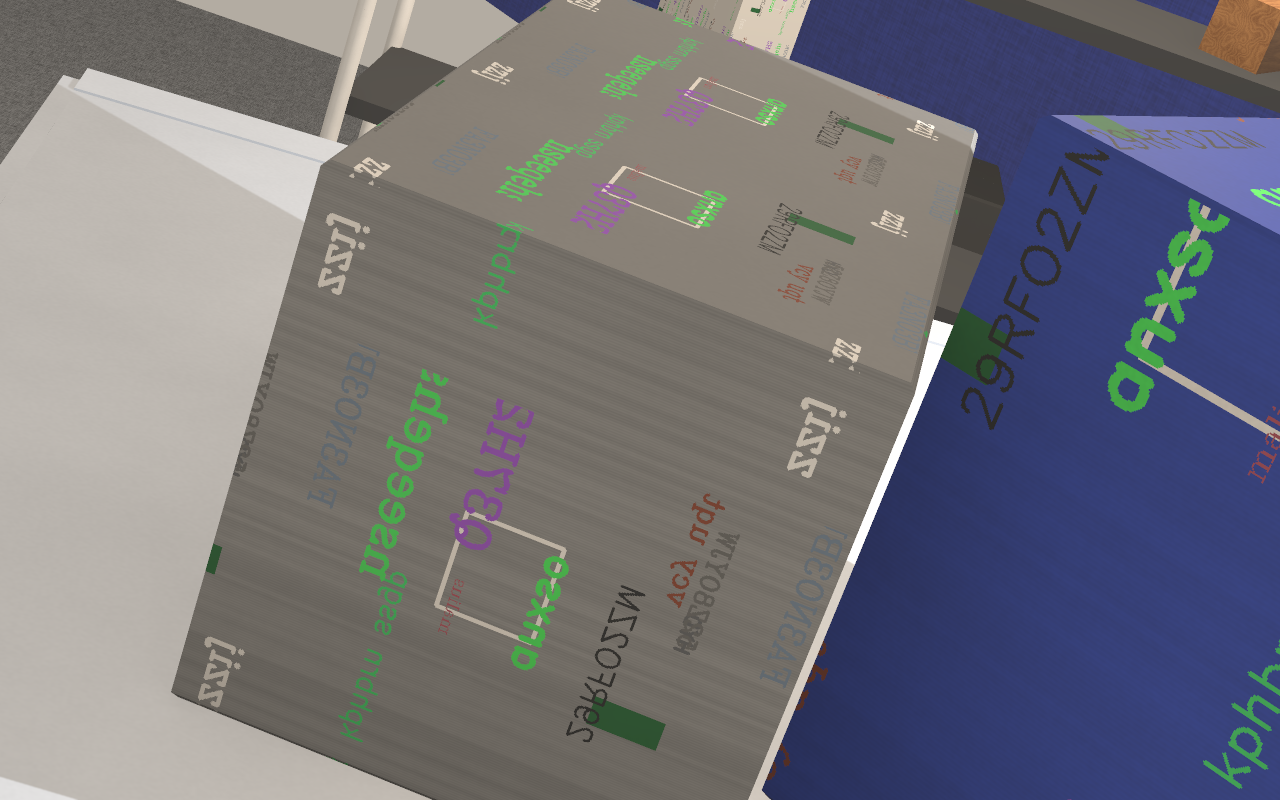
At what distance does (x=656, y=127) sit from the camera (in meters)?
0.294

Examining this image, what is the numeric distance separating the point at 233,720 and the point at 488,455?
0.161ft

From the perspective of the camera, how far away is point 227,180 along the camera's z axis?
429mm

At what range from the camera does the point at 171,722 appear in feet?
0.864

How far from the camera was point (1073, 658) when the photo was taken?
0.847 ft

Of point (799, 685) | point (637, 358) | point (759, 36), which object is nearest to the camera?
point (637, 358)

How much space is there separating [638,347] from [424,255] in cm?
2.5

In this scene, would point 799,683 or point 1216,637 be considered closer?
point 1216,637

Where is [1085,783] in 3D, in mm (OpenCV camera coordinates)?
(51, 44, 259)

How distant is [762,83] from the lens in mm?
334

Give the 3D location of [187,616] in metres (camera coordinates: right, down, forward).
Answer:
(-0.058, 0.028, 0.285)

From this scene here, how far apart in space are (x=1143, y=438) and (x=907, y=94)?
4.391 m

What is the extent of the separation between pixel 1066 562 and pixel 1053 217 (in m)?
0.040

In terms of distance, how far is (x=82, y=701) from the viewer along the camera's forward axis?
0.261 metres

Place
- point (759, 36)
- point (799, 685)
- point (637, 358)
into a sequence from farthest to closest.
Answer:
point (759, 36)
point (799, 685)
point (637, 358)

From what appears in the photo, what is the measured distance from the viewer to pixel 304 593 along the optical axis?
259 millimetres

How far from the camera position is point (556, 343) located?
0.243m

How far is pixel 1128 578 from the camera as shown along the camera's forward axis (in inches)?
9.95

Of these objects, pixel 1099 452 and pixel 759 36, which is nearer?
pixel 1099 452

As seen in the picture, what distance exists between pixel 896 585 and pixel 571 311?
60 millimetres

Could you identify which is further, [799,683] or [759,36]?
[759,36]

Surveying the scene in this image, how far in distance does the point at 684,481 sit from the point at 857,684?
0.158 feet

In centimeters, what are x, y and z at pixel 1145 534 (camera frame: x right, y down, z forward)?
(5.7, 1.5, 25.1)
